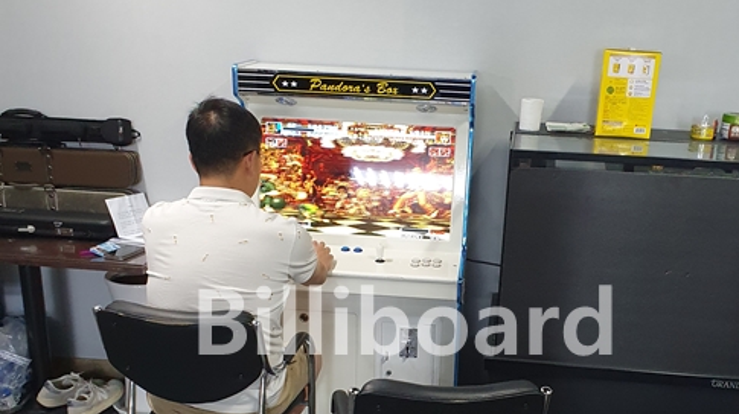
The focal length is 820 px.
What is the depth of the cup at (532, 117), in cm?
276.2
